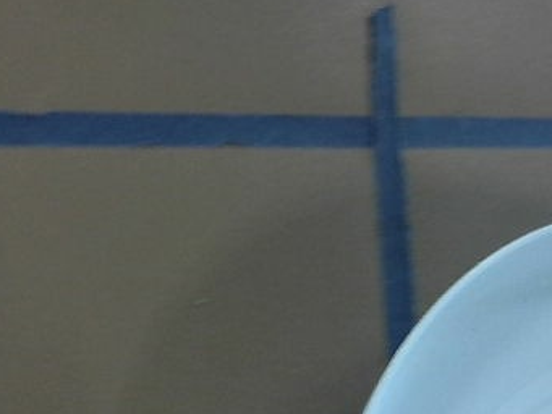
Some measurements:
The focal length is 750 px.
[INFO] point (492, 68) depth from viewpoint: 9.4 inches
[INFO] point (475, 104) depth from viewpoint: 9.2 inches
[INFO] distance from camera to point (518, 401): 7.5 inches
[INFO] d(point (492, 68), point (377, 211)): 2.5 inches
[INFO] depth at point (144, 364): 7.6 inches
[INFO] direct distance point (518, 401)–point (144, 364): 3.8 inches
